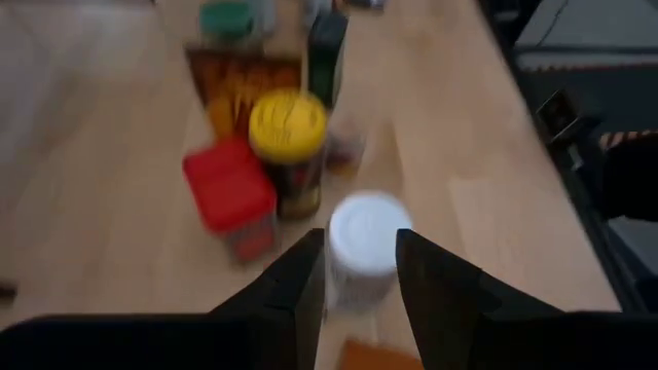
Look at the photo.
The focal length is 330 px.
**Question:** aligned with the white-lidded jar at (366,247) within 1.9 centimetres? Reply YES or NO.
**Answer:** NO

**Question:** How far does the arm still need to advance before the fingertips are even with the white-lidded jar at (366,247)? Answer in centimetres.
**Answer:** Along the tool axis, the white-lidded jar at (366,247) sits beyond the tool tip by 5.9 centimetres.

